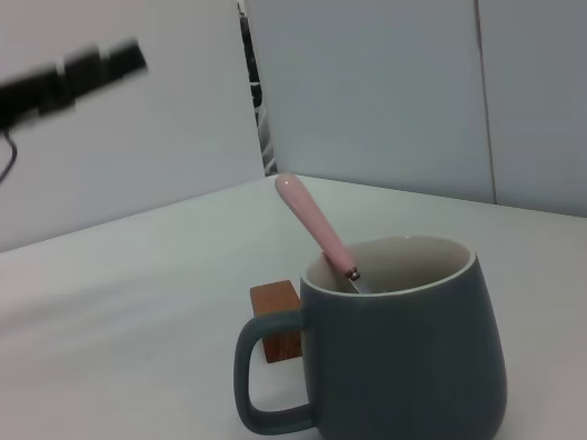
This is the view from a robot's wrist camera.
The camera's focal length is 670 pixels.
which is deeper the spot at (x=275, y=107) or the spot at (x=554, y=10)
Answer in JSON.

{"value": "spot at (x=275, y=107)"}

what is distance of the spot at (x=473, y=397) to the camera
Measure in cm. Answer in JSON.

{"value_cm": 28.7}

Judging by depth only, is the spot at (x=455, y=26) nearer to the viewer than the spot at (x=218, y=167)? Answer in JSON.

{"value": true}

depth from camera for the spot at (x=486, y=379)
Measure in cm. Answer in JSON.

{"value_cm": 29.2}

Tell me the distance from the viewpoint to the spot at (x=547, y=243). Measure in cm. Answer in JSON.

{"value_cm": 55.3}

